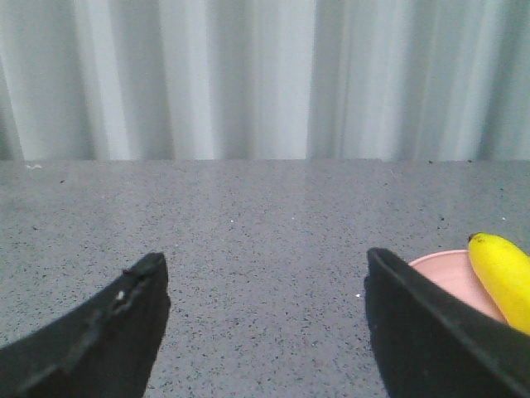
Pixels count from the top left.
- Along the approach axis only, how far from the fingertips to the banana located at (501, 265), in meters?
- 0.191 m
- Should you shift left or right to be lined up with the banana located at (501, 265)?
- Right
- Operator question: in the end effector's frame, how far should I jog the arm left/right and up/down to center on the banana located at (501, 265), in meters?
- Right by 0.195 m, down by 0.109 m
